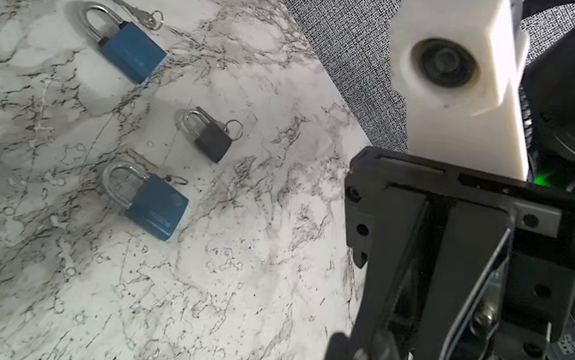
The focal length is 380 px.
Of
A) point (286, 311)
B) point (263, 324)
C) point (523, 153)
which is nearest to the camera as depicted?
point (523, 153)

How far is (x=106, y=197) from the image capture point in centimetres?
30.2

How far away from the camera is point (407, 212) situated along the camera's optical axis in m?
0.143

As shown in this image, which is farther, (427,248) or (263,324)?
(263,324)

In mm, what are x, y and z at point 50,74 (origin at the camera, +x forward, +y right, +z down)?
(307, -167, -74)

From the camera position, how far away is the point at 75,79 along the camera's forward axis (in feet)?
1.049

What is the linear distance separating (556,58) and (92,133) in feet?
1.026

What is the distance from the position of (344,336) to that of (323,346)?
319mm

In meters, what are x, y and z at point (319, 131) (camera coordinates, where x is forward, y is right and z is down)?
(0.560, 0.053, -0.068)

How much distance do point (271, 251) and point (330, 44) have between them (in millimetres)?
448

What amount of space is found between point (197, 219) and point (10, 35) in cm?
17.9

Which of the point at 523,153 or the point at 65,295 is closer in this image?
the point at 523,153

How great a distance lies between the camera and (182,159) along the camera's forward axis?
0.363 metres

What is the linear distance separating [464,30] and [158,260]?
0.895ft

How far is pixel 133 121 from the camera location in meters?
0.342

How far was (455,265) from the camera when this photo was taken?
0.123 meters

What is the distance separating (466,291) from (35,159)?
272mm

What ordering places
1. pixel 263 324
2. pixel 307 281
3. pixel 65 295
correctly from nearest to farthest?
pixel 65 295 → pixel 263 324 → pixel 307 281

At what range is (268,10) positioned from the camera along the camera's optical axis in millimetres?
593

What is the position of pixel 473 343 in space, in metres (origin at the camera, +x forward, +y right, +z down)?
(0.145, 0.073, 0.059)

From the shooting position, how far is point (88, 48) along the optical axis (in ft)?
1.111

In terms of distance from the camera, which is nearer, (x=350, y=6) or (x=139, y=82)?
(x=139, y=82)

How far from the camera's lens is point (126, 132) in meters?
0.333
